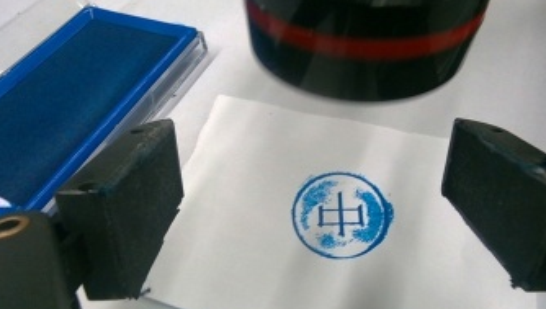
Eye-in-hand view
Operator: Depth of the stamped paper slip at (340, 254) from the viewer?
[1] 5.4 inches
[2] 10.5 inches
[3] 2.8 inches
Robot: 1
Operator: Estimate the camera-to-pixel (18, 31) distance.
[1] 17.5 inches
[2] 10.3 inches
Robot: 2
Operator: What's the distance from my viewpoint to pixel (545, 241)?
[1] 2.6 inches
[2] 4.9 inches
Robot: 1
